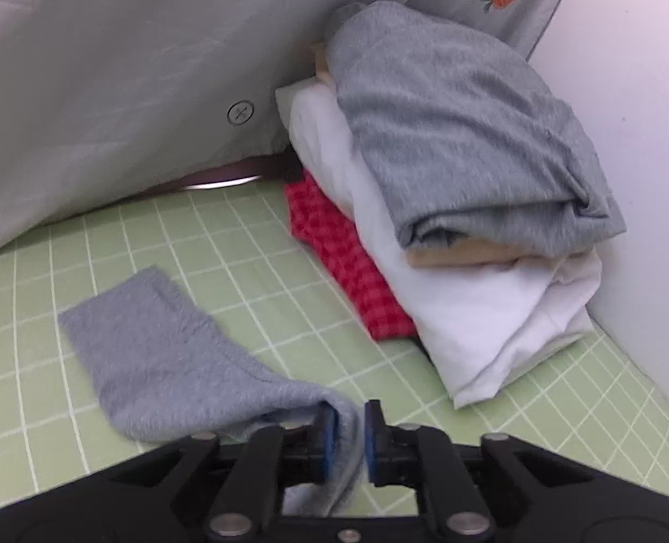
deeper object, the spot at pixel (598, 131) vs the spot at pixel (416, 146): The spot at pixel (598, 131).
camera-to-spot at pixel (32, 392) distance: 20.8 cm.
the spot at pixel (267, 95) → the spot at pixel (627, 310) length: 46.1 cm.
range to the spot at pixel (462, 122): 23.3 cm.
